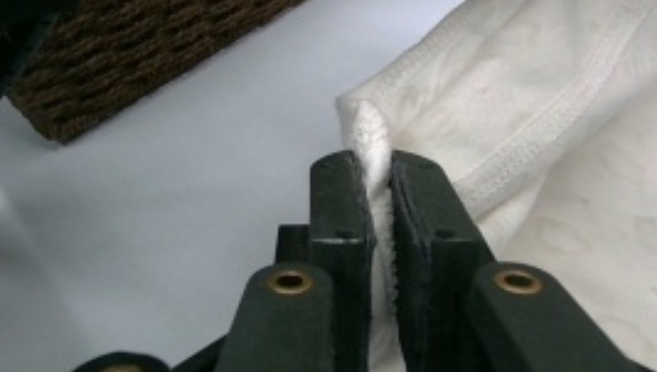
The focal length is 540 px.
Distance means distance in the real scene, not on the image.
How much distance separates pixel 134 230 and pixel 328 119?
0.322 feet

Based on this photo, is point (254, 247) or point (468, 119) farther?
point (254, 247)

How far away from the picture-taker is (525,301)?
0.219 ft

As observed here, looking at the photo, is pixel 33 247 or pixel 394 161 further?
pixel 33 247

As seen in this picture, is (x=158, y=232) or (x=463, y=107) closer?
(x=463, y=107)

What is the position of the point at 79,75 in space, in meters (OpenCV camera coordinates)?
(-0.118, -0.053, 0.249)

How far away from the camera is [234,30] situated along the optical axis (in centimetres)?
29.7

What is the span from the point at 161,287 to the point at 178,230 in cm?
2.6

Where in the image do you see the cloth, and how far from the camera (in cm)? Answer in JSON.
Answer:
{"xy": [372, 141], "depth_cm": 11.5}

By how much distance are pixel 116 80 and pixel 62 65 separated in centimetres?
2.7

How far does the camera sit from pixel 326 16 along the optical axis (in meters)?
0.31

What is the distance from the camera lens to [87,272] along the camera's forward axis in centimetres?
20.8

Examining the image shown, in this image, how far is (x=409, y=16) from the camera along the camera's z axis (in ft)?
0.97

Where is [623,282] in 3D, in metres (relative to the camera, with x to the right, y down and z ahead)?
(0.093, 0.030, 0.170)

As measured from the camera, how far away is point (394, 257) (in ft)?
0.31

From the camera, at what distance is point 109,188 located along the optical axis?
9.40 inches

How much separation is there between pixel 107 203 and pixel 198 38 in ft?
0.34

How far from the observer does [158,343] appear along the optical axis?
18.3 centimetres
